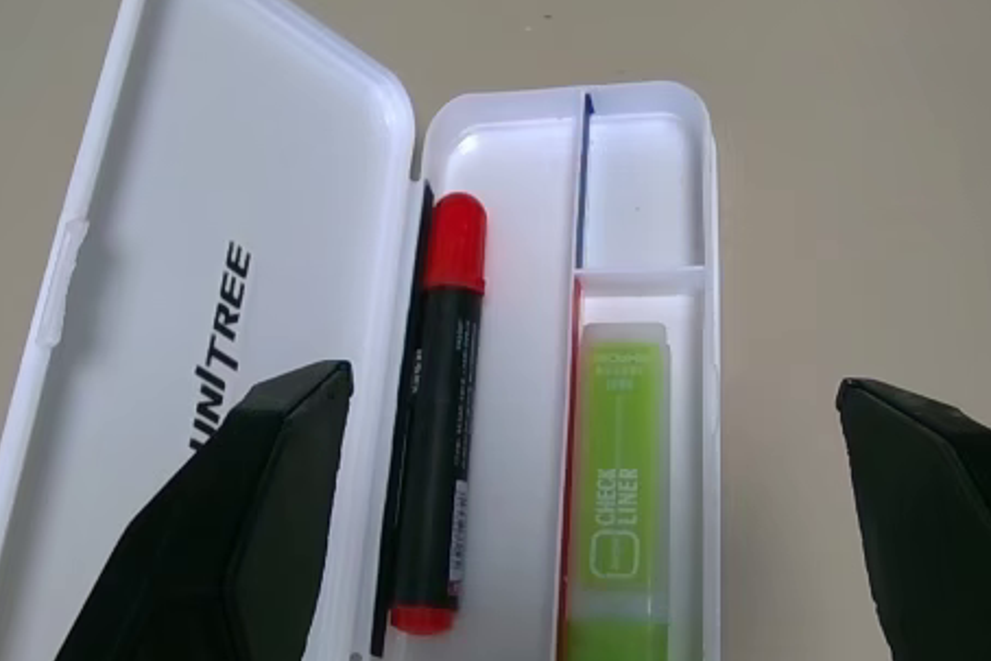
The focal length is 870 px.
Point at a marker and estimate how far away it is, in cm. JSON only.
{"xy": [439, 422], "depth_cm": 23.0}
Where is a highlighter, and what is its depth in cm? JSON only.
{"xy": [621, 520], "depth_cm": 21.5}
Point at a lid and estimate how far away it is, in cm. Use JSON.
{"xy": [123, 278], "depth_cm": 19.2}
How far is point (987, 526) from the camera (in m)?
0.084
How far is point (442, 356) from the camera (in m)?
0.237
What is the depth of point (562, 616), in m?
0.212
